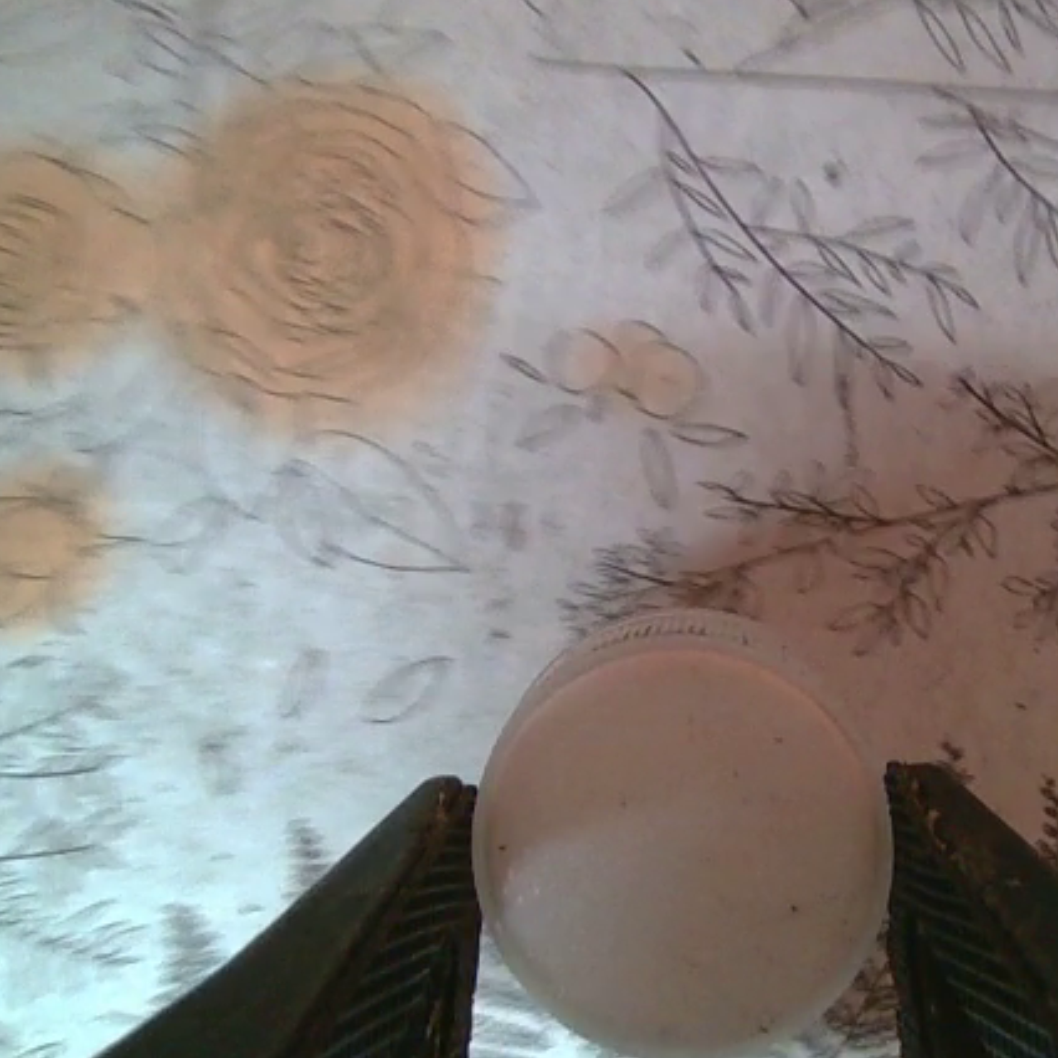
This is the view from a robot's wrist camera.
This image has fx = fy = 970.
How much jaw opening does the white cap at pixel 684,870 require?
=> Approximately 37 millimetres
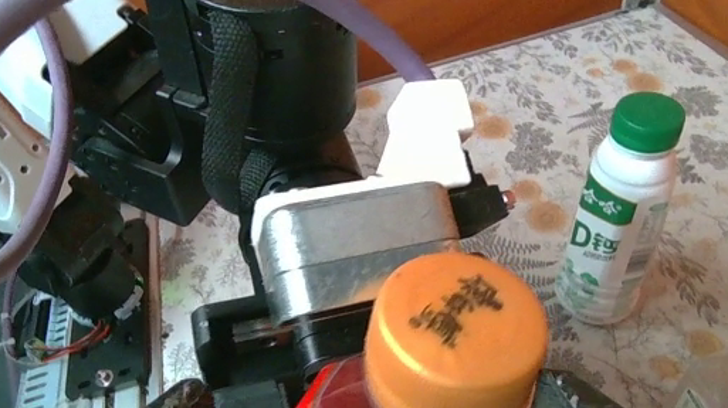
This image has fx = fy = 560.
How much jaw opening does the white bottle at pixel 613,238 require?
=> Approximately 55 millimetres
